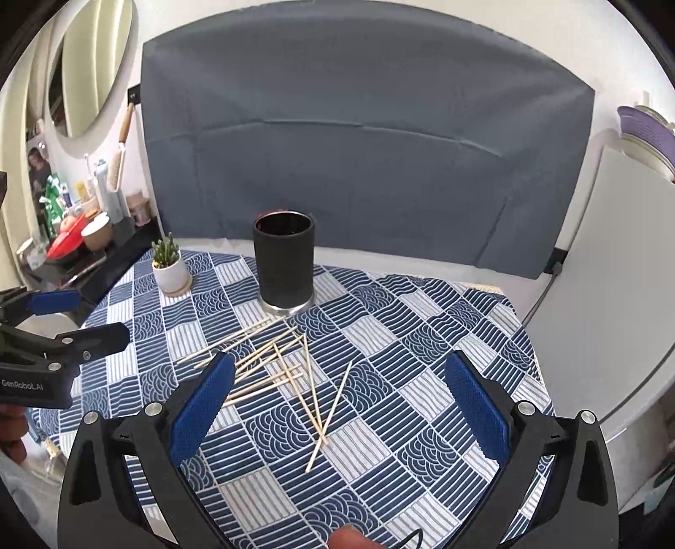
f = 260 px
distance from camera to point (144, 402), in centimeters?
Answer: 29.5 cm
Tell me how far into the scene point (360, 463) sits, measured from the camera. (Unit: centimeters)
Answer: 27.6 cm
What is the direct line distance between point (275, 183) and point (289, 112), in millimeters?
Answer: 169 mm
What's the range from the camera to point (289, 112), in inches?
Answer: 17.9 in
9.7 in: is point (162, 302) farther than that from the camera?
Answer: yes
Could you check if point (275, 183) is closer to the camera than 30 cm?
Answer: no
